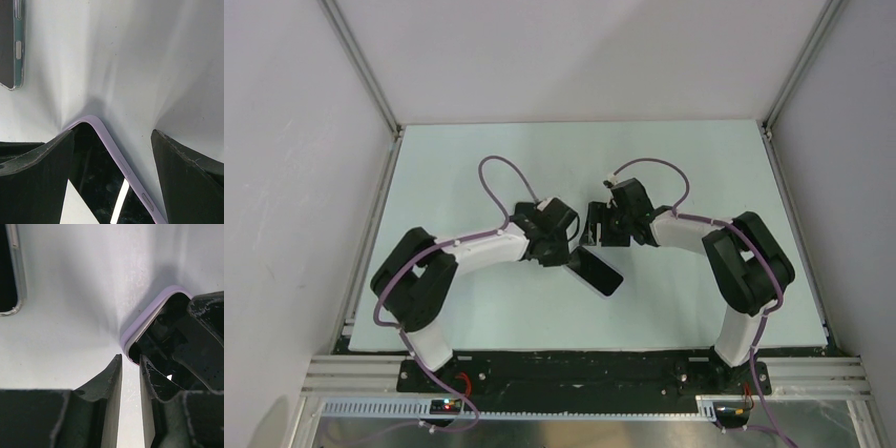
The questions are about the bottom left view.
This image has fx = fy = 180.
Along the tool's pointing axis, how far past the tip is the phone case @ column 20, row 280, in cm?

2.3 cm or so.

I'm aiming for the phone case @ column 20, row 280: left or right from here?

Looks like left.

